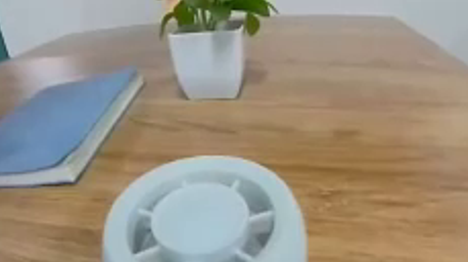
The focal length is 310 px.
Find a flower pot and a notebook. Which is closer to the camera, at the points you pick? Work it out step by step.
Flower pot: pixel (207, 58), depth: about 27.5 cm
Notebook: pixel (54, 136), depth: about 24.3 cm
Depths: 24.3 < 27.5
Closer: notebook
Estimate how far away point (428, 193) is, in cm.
15.7
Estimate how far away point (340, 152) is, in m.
0.202
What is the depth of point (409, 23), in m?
0.692
